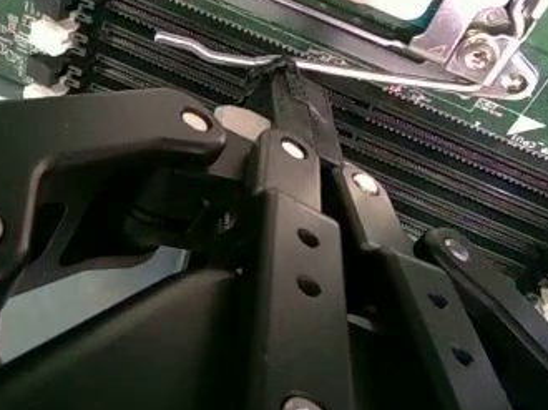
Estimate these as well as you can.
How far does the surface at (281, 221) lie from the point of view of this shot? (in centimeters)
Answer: 9.5
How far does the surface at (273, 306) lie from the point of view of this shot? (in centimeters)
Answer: 7.9
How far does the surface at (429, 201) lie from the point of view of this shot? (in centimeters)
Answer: 18.1
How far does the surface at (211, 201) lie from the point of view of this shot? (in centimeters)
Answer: 11.3
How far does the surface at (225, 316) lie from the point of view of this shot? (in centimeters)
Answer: 8.4
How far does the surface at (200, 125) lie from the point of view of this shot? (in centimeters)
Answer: 11.3
